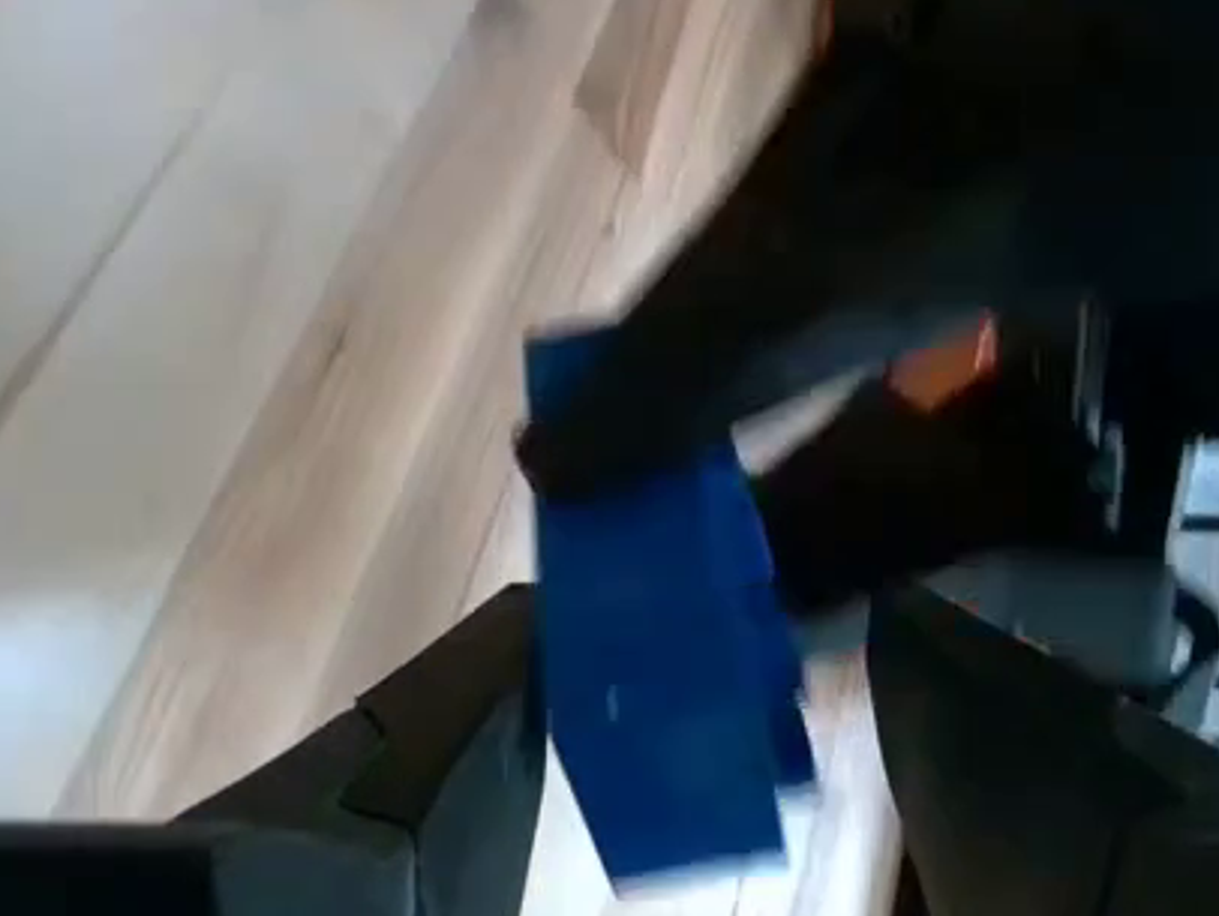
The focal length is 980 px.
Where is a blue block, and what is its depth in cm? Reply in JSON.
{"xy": [671, 665], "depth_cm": 9.5}
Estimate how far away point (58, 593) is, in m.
0.19
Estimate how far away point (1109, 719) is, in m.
0.07
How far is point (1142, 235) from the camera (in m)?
0.11
